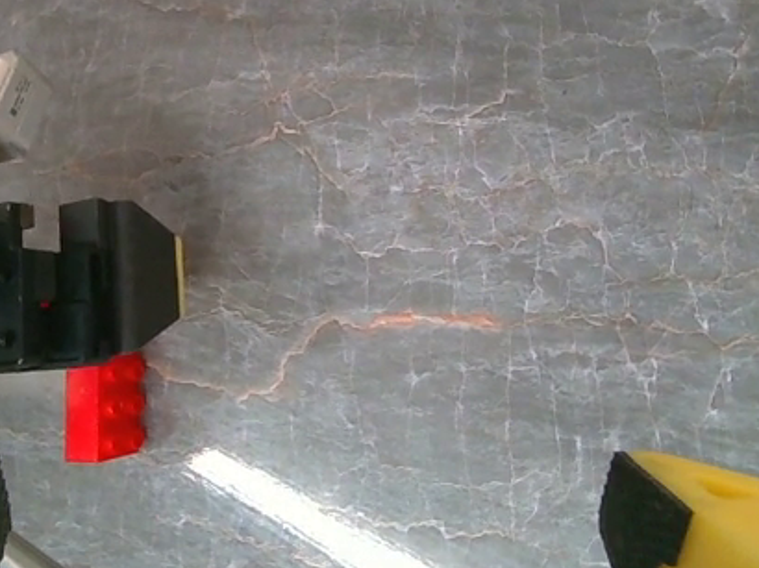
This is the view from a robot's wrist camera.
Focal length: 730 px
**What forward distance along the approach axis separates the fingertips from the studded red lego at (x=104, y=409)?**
About 18.8 cm.

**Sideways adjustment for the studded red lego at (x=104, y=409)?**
Left 9.0 cm.

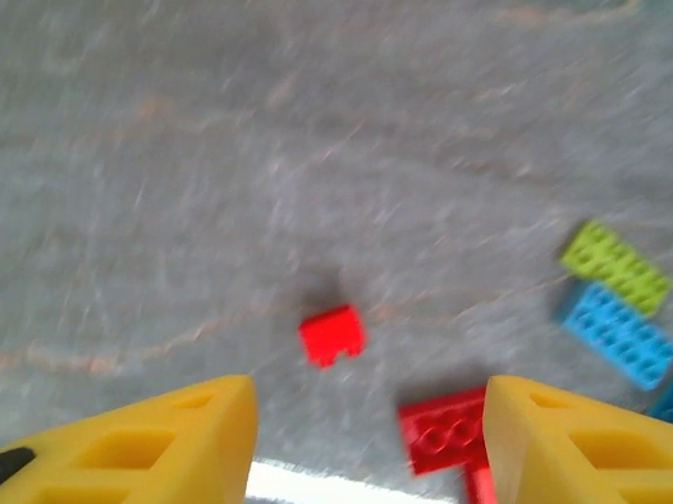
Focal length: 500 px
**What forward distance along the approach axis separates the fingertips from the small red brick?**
About 13.8 cm.

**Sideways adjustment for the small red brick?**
Left 2.0 cm.

